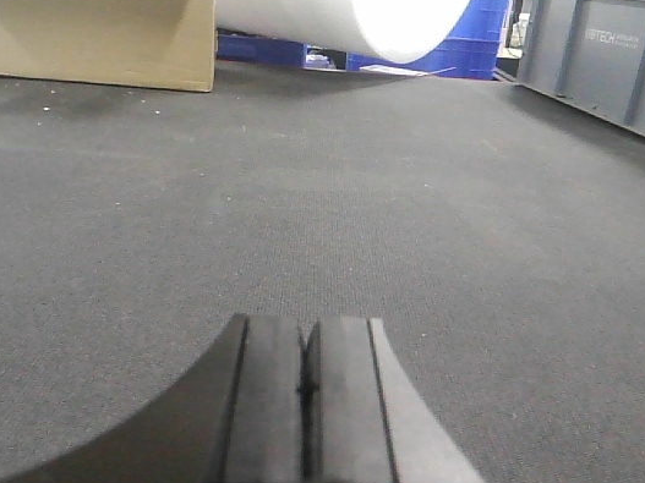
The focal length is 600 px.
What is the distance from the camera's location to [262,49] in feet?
4.373

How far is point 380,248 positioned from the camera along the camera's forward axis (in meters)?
0.496

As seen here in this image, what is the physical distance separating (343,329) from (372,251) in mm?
387

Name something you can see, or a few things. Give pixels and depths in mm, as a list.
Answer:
- cardboard box [69,25]: 926 mm

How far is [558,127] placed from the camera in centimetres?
95.8

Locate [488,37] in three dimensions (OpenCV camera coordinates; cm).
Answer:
(42.1, -51.9, 155.2)

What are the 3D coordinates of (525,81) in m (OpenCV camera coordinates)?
(0.411, -0.326, 1.248)

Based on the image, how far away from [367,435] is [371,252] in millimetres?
409

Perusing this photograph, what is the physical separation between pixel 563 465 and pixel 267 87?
2.920ft

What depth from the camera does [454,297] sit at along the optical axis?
0.431m

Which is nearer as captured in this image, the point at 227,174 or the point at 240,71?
the point at 227,174

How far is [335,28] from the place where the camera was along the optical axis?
109.5 centimetres

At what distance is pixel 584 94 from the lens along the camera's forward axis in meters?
1.068

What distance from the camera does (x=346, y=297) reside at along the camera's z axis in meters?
0.416

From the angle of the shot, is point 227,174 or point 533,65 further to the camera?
point 533,65

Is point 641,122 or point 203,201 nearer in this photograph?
point 203,201

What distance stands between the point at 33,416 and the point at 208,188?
0.328 meters

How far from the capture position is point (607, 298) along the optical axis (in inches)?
17.93
